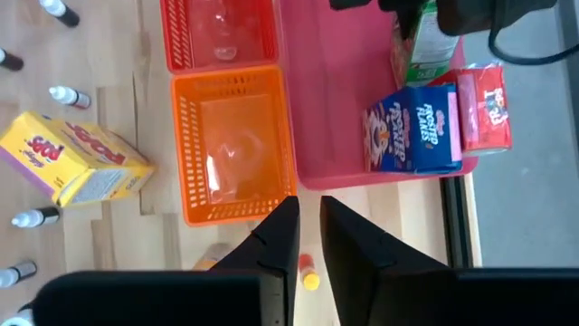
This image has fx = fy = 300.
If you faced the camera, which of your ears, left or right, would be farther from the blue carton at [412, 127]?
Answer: Right
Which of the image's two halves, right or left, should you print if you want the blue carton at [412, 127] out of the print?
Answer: Left
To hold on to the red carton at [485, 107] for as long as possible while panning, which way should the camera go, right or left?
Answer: Right
